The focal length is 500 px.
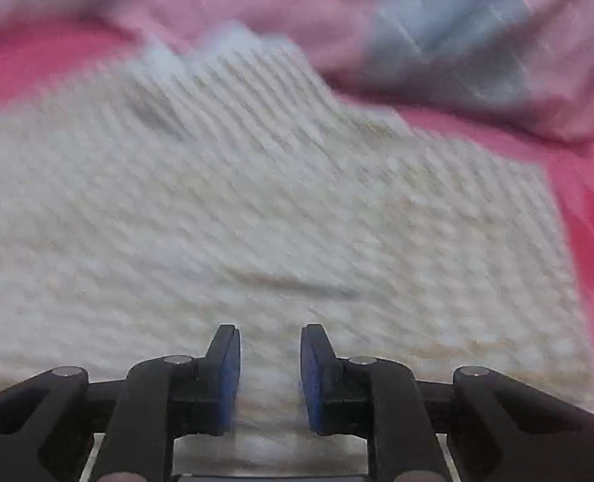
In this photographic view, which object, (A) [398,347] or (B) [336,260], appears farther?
(B) [336,260]

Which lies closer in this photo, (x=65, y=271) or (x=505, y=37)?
(x=65, y=271)

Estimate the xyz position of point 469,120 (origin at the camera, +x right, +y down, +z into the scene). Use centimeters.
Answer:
(12.8, -8.8, 35.7)

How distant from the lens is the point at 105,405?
0.084 metres

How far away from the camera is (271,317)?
21.1 cm

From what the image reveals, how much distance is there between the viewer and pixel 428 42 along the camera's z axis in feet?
1.155

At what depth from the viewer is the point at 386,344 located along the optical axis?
203 millimetres

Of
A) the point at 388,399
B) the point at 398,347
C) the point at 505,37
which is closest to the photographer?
the point at 388,399

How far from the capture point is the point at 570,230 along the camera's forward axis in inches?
12.01

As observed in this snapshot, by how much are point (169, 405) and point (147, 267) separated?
15.2 cm

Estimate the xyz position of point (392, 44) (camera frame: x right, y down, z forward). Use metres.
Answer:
(0.073, -0.146, 0.359)

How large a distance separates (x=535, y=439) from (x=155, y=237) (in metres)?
0.206

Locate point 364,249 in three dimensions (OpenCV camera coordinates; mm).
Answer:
(32, 4, 245)

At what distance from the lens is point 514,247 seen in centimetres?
25.8

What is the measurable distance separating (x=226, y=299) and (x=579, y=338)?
168 mm

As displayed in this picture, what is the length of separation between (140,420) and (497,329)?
0.179m

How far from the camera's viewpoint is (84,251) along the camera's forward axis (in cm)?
23.0

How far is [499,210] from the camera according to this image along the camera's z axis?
28.0cm

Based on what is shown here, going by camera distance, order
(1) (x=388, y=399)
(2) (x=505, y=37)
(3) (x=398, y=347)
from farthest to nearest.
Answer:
(2) (x=505, y=37)
(3) (x=398, y=347)
(1) (x=388, y=399)

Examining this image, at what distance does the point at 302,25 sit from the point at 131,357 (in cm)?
31.1

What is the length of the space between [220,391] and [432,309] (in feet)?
0.471

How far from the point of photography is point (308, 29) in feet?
1.286

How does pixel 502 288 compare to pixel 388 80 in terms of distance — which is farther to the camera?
pixel 388 80
